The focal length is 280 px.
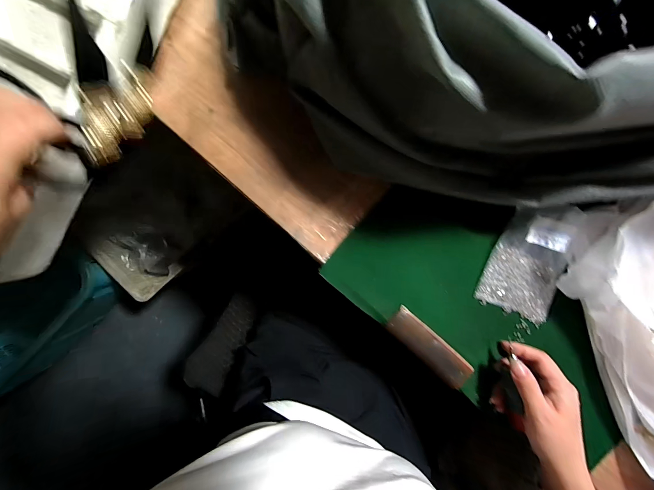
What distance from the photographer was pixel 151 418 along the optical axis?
43.95 inches

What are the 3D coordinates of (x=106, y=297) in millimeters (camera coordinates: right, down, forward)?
(-807, 193, 1040)

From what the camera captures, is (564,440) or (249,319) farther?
(249,319)

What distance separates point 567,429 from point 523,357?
0.231ft

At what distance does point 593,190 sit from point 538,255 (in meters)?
0.10

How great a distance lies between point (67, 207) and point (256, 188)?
0.20 m

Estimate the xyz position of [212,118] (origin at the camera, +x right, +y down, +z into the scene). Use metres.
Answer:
(-0.134, -0.148, 0.332)

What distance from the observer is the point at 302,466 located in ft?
0.73

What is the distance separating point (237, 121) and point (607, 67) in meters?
0.32

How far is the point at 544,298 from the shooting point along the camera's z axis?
340 millimetres

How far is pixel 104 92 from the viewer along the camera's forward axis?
16.7 cm

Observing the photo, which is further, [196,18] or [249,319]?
[249,319]

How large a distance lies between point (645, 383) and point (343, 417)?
1.166ft

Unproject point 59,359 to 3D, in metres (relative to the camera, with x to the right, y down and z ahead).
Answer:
(-0.946, 0.404, 1.004)

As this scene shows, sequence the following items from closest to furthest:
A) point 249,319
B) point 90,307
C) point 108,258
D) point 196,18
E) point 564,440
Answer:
point 564,440 → point 196,18 → point 249,319 → point 108,258 → point 90,307

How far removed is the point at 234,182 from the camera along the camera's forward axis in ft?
1.10

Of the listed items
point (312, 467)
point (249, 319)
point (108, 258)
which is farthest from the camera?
point (108, 258)

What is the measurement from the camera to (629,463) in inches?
14.22

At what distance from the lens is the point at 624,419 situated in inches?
13.57

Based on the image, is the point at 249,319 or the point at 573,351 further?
the point at 249,319

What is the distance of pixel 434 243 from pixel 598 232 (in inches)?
7.23

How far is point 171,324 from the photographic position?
110.9cm

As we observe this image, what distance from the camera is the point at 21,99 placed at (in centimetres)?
18.3
